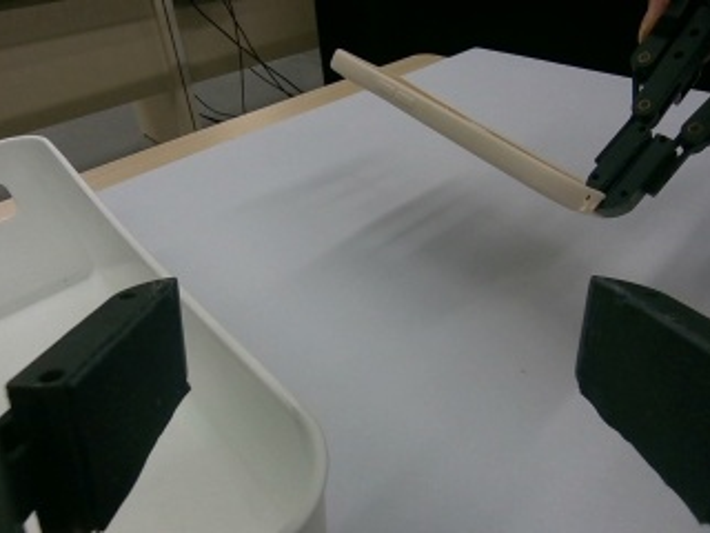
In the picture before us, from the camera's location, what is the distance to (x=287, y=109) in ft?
1.95

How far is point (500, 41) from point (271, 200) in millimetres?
1078

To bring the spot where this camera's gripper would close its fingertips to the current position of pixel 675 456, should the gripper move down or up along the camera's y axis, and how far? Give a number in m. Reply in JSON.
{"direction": "down", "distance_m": 0.022}

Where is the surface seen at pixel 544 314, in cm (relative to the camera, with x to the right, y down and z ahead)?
(10.7, 2.7, 27.5)

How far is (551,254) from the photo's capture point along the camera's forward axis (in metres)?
0.32

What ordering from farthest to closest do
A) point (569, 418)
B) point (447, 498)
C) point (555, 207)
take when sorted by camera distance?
point (555, 207)
point (569, 418)
point (447, 498)

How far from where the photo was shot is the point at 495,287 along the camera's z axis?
0.964ft

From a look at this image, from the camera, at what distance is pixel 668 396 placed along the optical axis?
0.08 meters

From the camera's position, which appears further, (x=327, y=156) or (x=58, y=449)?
(x=327, y=156)

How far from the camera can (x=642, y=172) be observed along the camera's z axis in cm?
21.8

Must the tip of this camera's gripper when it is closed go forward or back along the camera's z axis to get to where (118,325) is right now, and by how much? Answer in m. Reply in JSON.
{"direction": "back", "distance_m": 0.039}

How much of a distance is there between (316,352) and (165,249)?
148mm

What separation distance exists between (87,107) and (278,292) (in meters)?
1.58

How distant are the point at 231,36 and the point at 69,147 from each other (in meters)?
1.00

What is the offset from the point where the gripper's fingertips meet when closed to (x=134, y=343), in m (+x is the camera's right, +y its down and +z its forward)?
(-0.042, 0.004, -0.038)

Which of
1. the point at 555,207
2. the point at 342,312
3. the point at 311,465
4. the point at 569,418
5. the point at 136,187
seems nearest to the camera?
the point at 311,465

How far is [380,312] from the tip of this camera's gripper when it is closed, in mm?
167

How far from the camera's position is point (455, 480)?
0.20 m

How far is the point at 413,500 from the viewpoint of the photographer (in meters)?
0.19

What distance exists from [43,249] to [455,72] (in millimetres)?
501

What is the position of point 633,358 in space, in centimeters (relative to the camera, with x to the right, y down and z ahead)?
(4.8, 1.6, 8.4)

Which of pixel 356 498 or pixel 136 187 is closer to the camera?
pixel 356 498

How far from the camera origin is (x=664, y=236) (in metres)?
0.33

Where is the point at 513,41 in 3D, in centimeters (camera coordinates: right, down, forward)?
(39.1, -55.6, 119.4)

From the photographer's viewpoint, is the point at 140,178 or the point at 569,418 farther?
the point at 140,178

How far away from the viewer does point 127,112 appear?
93.41 inches

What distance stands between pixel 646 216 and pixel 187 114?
1705 mm
